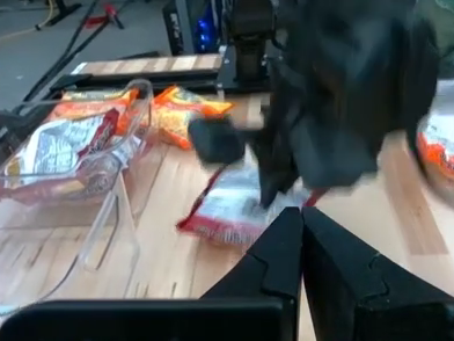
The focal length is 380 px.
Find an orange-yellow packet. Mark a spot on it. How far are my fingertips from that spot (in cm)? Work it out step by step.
Where the fingertips would meet: at (299, 225), depth ≈ 11.0 cm
Orange-yellow packet: at (176, 98), depth ≈ 61.4 cm
Ahead = object depth - fingertip depth = 61.4 - 11.0 = 50.4 cm
Right of the fingertips ≈ -15.4 cm
Down from the fingertips ≈ -11.9 cm
Distance = √(ahead² + right² + down²) = √(50.4² + (-15.4)² + (-11.9)²) = 54.0 cm
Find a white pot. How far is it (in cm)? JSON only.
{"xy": [452, 86], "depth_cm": 52.7}
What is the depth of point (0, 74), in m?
3.017
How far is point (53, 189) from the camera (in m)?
0.394
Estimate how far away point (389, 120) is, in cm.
21.6
